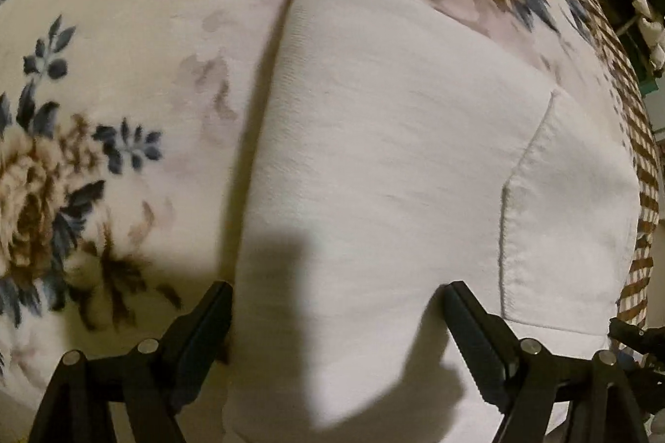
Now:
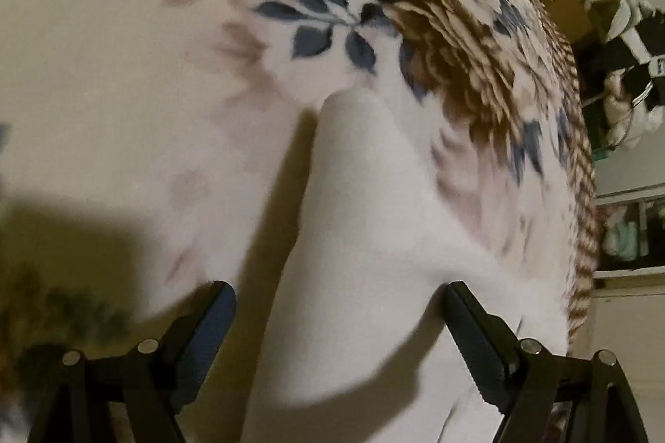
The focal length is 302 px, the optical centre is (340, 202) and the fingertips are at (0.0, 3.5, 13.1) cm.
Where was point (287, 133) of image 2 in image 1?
out of view
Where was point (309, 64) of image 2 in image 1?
out of view
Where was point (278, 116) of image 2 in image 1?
out of view
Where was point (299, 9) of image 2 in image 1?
out of view
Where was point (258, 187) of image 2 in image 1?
[269, 12]
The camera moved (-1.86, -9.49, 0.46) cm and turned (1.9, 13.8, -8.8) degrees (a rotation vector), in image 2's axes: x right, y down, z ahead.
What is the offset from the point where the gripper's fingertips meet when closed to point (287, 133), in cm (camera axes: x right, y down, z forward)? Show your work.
Same point in image 1: out of view, so can't triangulate
Depth by eye ≈ 12.3 cm
Right of the camera = (x - centre x) * depth / focal length = (287 - 340) * 12.3 / 302 = -2.2 cm
Down from the camera = (y - centre y) * depth / focal length = (133 - 202) * 12.3 / 302 = -2.8 cm
Offset = (right, down, depth) - fingertips = (-2.2, -2.8, 12.3) - (0.0, 3.5, 13.1) = (-2.2, -6.3, -0.8) cm
Would the fingertips close on that exact spot? no
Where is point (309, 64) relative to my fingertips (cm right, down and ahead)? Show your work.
Same point in image 1: out of view, so can't triangulate
Depth by eye ≈ 13.0 cm
Right of the camera ≈ -1.4 cm
Down from the camera ≈ -6.5 cm
Offset = (right, down, depth) - fingertips = (-1.4, -6.5, 13.0) - (0.0, 3.5, 13.1) = (-1.4, -10.0, -0.1) cm
Would the fingertips close on that exact spot? no
